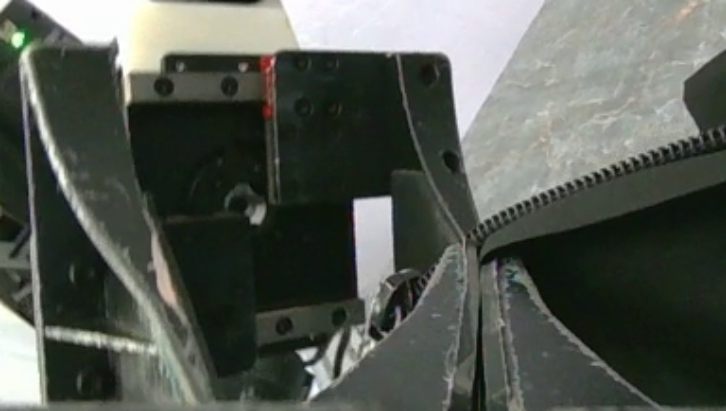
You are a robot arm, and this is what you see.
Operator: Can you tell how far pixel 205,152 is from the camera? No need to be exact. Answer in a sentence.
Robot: The depth is 267 mm.
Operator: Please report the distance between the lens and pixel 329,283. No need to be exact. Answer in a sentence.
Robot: I'd say 280 mm.
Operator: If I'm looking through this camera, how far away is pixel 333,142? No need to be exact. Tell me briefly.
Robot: Maybe 270 mm.
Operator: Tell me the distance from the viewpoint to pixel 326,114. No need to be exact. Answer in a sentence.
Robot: The camera is 269 mm from pixel 326,114.
